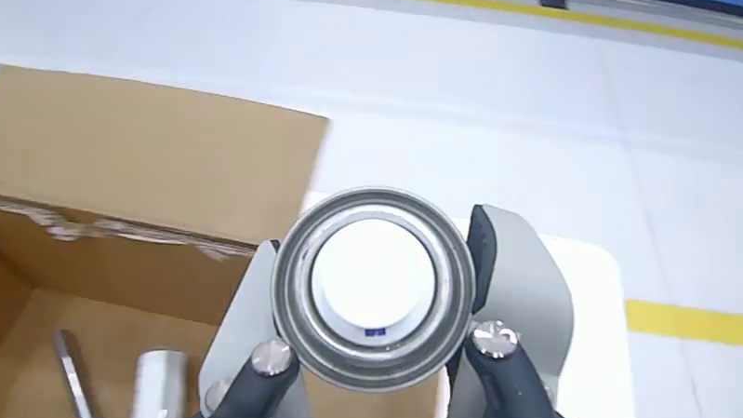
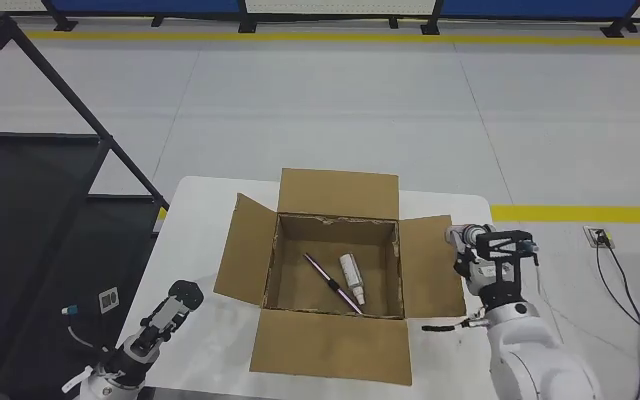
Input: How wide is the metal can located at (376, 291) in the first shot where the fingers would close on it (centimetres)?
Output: Roughly 4.5 centimetres.
